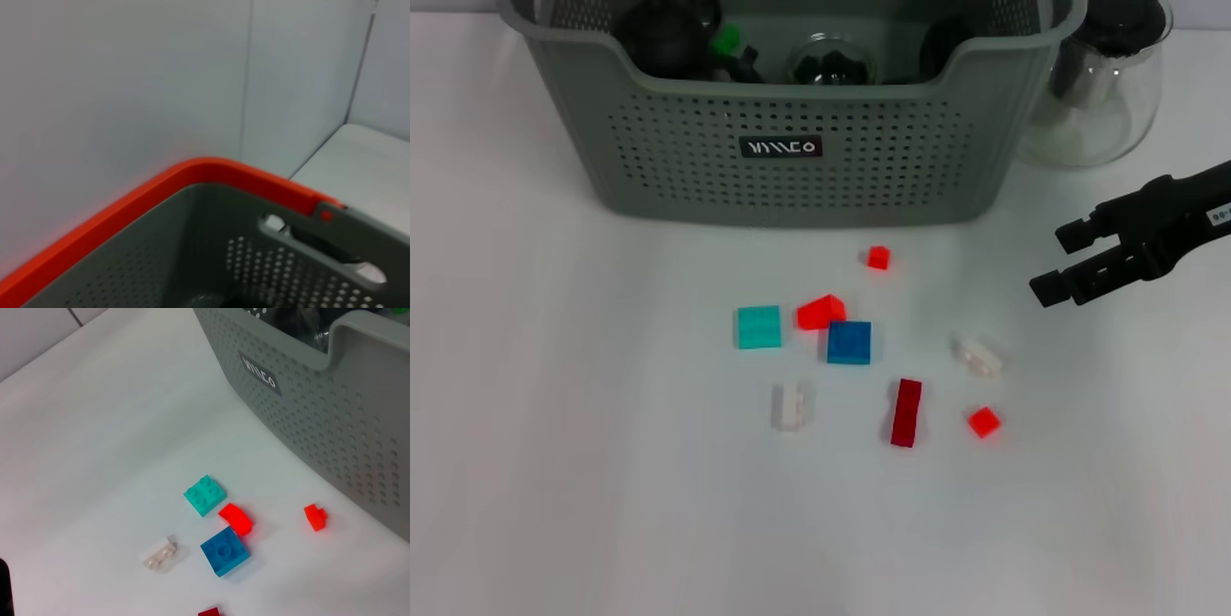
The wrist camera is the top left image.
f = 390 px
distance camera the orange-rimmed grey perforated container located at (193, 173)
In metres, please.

about 0.352 m

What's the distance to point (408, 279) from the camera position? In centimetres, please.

about 29.0 cm

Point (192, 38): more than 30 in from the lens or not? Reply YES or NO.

NO

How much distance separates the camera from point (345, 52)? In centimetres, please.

about 60.9 cm

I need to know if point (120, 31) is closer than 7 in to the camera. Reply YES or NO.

NO

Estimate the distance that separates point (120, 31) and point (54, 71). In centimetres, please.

about 5.2 cm

